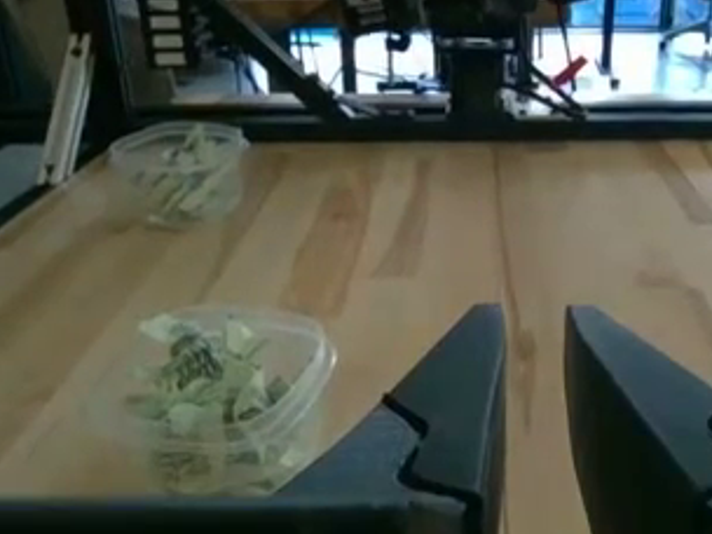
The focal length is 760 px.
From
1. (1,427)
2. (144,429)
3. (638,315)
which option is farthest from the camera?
(638,315)

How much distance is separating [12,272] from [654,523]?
53.6 centimetres

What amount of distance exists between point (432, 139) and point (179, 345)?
18.66 inches

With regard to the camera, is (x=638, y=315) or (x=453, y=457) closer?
(x=453, y=457)

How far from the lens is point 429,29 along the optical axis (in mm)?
560

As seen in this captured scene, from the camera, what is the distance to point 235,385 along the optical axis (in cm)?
31.9

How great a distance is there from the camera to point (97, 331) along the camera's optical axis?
1.531ft

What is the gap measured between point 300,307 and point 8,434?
0.16 m

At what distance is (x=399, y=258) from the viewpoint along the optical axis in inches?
20.58

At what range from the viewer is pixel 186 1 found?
0.73 meters

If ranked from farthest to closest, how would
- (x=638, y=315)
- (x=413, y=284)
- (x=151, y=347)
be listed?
(x=413, y=284) → (x=638, y=315) → (x=151, y=347)

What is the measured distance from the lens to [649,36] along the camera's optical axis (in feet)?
12.74

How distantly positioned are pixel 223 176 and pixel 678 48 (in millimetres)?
3906

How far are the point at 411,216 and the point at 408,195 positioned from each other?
4.5 centimetres

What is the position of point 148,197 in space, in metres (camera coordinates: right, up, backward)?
(-0.147, 0.051, -0.584)

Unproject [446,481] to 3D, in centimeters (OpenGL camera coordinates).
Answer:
(0.7, -1.7, -6.2)

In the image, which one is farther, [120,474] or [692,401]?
[120,474]

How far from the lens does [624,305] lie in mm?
445

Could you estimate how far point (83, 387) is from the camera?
1.367ft

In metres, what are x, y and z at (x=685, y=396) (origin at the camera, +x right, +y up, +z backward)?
(0.032, -0.013, -0.072)

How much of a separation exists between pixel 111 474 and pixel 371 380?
0.409 feet

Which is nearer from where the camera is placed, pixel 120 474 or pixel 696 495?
pixel 696 495

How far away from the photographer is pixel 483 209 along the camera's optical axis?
1.931 feet
